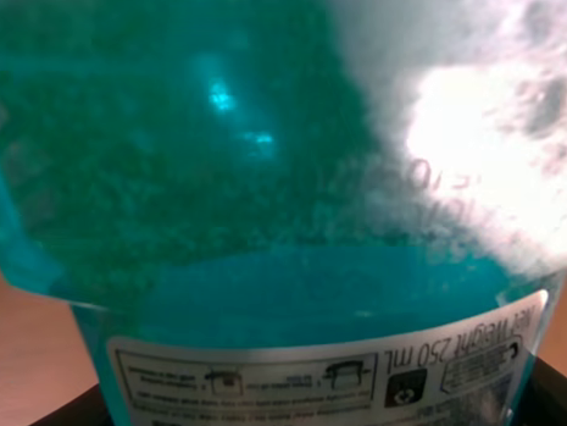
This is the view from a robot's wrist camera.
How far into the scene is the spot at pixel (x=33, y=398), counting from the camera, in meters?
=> 0.28 m.
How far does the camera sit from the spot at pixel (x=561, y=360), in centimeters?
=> 73 cm.
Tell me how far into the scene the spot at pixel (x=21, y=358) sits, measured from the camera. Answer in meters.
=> About 0.28 m.
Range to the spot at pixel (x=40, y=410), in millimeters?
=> Around 285 mm.
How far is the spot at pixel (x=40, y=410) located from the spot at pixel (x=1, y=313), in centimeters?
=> 7 cm or so.
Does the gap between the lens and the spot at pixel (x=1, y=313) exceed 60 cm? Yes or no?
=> No.
